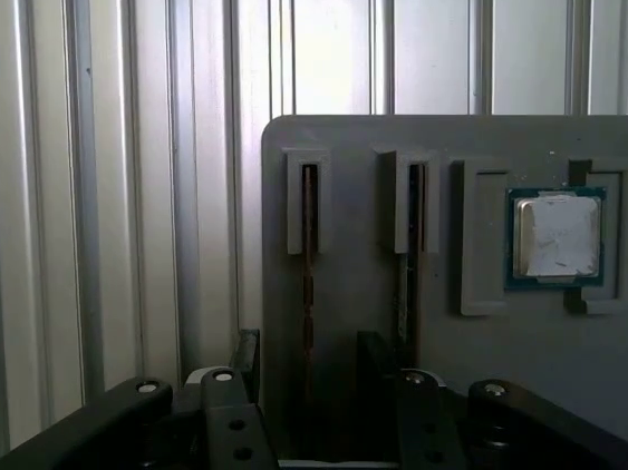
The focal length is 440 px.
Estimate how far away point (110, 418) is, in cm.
9.0
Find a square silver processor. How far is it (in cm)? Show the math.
Location: (557, 225)
Edges: (513, 236), (599, 236)
Apparent span = 599 - 513 = 86 px
True span ≈ 3.1 cm
Distance = focal length × true span / apparent span = 440 × 3.1 / 86 = 15.9 cm
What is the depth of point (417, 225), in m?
0.15
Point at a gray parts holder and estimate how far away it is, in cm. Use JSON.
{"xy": [561, 342], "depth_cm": 17.2}
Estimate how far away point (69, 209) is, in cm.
17.5
